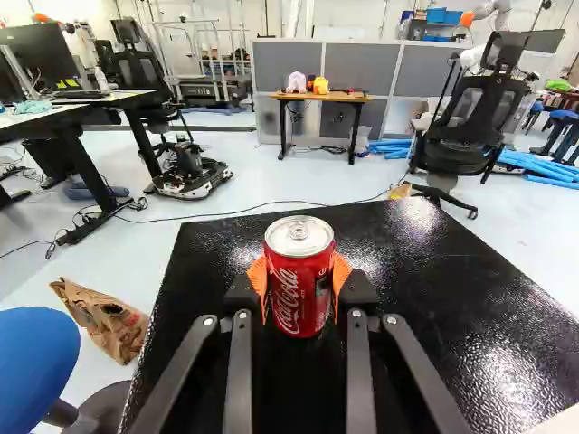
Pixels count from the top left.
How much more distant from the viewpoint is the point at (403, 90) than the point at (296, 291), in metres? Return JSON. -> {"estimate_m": 2.39}
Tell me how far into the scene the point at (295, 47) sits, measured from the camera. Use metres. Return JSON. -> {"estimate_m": 2.39}
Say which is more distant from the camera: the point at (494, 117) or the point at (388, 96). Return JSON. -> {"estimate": "point at (388, 96)"}
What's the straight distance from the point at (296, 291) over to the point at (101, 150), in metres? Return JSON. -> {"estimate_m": 4.05}
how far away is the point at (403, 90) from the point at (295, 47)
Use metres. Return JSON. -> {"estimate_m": 1.35}
